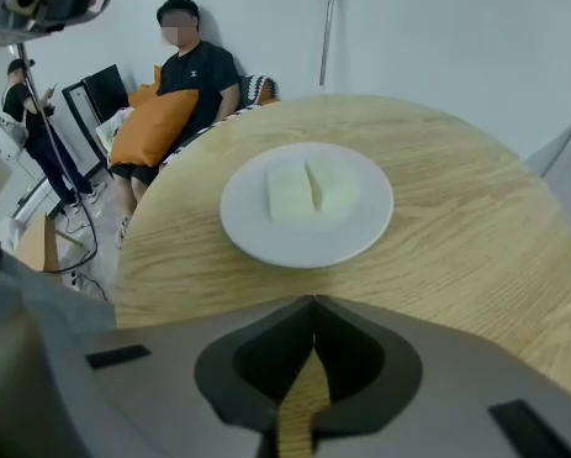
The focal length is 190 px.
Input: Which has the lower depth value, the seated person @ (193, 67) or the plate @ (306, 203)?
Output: The plate.
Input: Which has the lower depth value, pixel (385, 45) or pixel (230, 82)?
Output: Pixel (385, 45).
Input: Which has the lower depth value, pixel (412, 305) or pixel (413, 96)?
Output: Pixel (412, 305).
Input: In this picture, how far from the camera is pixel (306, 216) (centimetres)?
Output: 14.5cm.
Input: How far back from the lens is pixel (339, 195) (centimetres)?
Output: 14.5cm.
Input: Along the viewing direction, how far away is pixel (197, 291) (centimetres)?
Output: 13.2cm.
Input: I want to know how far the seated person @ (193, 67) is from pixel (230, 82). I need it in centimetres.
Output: 21.2cm.
